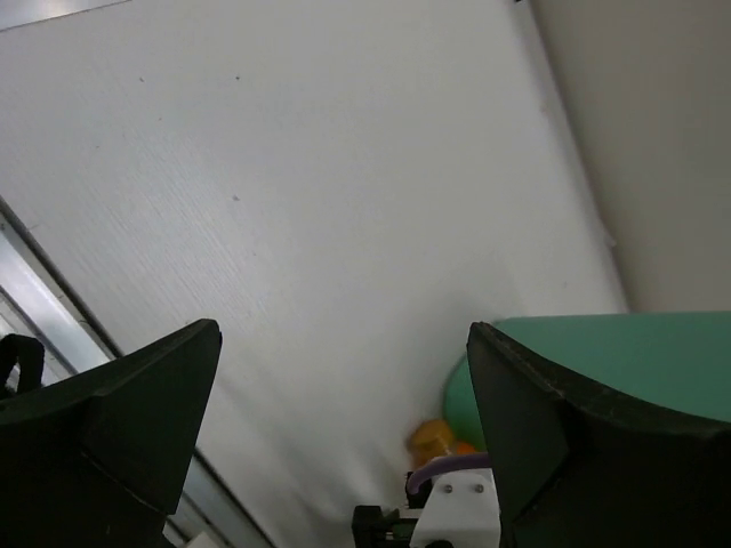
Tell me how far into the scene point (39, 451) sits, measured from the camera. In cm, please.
From the lens, point (39, 451) is about 6.8 cm away.
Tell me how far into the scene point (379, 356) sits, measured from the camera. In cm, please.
From the lens, point (379, 356) is about 44.0 cm away.
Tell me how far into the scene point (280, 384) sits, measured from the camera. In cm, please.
From the lens, point (280, 384) is about 37.4 cm away.
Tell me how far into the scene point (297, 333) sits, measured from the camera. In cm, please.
From the lens, point (297, 333) is about 38.6 cm away.
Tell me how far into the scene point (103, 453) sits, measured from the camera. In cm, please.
From the lens, point (103, 453) is about 8.5 cm away.
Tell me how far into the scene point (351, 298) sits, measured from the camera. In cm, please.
From the lens, point (351, 298) is about 42.1 cm away.
